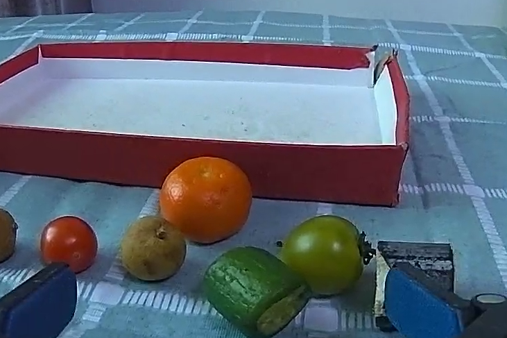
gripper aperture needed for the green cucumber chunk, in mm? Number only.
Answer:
37
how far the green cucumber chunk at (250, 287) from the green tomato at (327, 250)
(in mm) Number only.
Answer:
40
